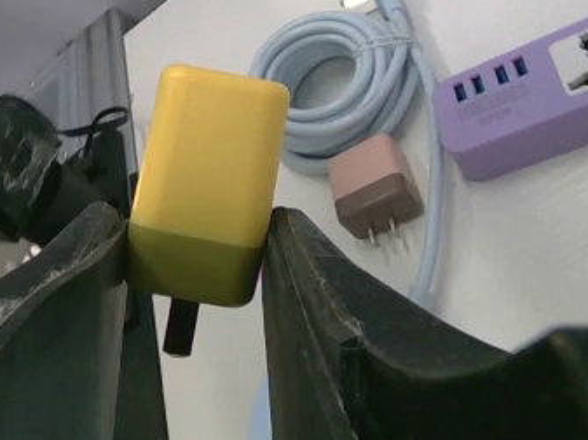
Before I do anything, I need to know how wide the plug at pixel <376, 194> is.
4.3 cm
